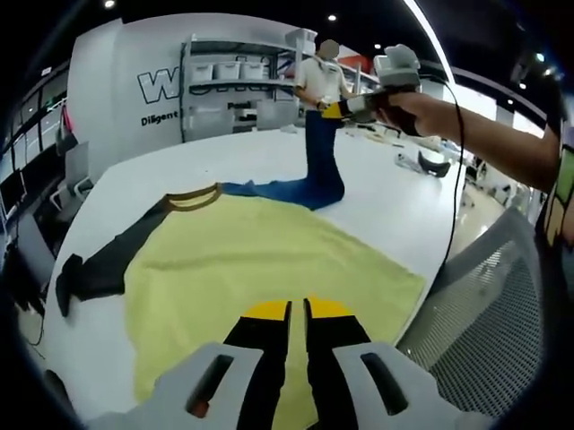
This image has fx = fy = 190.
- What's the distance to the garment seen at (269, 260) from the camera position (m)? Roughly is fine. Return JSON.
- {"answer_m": 0.25}
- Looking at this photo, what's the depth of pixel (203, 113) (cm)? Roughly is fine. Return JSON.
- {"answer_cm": 167}
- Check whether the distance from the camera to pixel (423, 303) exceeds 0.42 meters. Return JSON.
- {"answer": false}
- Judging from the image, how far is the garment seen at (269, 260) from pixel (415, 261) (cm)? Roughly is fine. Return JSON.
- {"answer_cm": 23}
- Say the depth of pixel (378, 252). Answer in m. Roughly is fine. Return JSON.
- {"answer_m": 0.27}
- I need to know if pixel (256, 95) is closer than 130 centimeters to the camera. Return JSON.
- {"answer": false}
